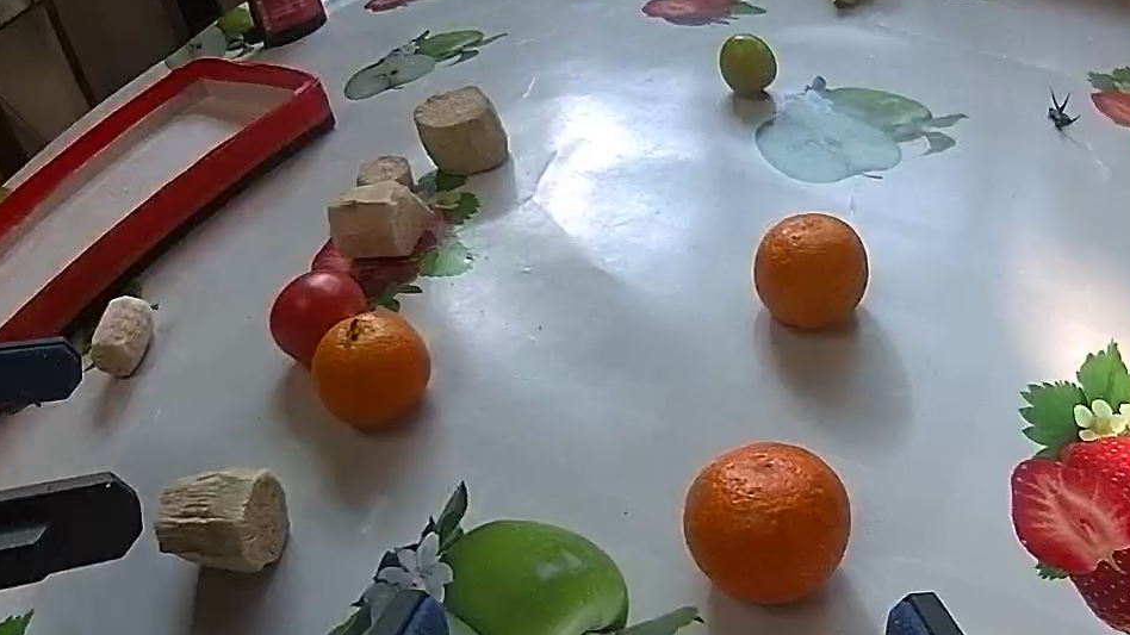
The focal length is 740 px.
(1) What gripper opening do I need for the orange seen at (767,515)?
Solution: Approx. 3.6 centimeters
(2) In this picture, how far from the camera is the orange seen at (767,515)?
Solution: Approx. 14.9 centimeters
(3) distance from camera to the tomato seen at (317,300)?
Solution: Approx. 21.9 centimeters
